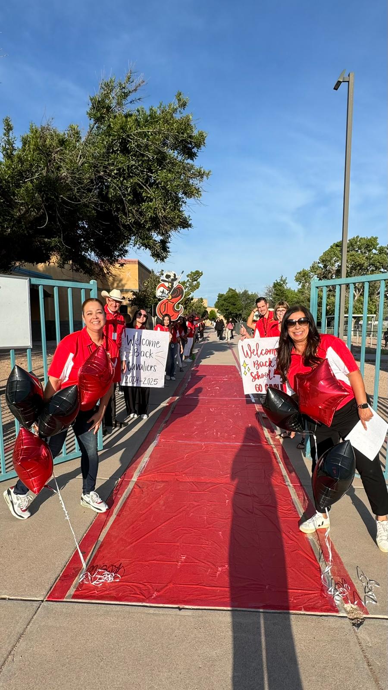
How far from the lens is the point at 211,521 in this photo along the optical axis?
134 inches

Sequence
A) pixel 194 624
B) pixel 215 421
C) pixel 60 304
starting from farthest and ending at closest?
pixel 60 304 → pixel 215 421 → pixel 194 624

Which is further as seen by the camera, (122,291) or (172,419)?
(122,291)

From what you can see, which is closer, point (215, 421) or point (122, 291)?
point (215, 421)

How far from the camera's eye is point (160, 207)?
1130 cm

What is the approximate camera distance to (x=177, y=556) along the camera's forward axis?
115 inches

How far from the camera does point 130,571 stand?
108 inches

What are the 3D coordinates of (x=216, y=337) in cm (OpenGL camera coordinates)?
(206, 70, -3803)

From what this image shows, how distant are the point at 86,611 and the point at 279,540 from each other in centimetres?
149

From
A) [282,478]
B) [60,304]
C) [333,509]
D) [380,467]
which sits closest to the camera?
[380,467]

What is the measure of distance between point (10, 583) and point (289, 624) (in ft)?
5.69

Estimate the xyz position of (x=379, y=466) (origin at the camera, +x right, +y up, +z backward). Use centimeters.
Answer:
(131, -86, -291)

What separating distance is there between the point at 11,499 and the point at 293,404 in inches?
94.9

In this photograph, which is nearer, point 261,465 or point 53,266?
point 261,465

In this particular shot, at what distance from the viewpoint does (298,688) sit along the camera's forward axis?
6.23ft

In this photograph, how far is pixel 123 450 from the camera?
518 cm

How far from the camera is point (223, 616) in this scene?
2338 millimetres

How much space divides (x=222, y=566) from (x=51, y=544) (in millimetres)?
1278

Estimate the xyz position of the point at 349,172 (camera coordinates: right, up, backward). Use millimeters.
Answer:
(3664, 4061, -9664)

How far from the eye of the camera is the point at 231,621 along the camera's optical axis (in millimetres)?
2291

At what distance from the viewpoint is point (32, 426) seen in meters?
3.00

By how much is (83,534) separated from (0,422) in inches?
55.5

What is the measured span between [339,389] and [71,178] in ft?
32.5
